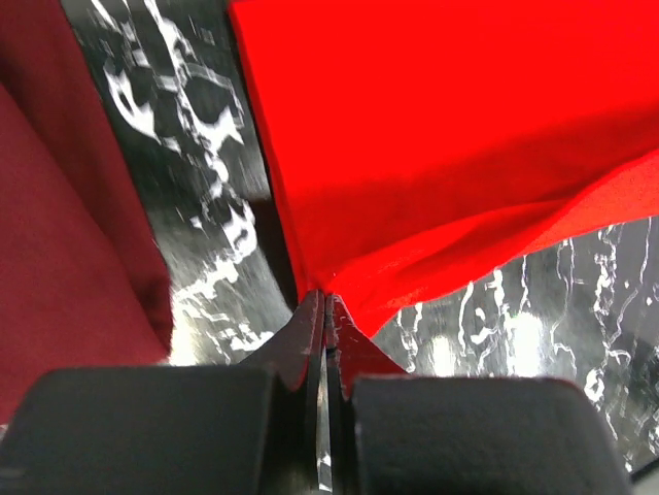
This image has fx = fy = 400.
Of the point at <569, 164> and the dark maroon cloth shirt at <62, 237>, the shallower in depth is the dark maroon cloth shirt at <62, 237>.
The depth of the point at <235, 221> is two hundred seven millimetres.
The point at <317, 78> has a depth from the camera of one hundred ninety-seven millimetres.
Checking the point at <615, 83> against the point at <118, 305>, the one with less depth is the point at <118, 305>.
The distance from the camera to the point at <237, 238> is two hundred ten millimetres.
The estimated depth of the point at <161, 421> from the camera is thirty-one millimetres.
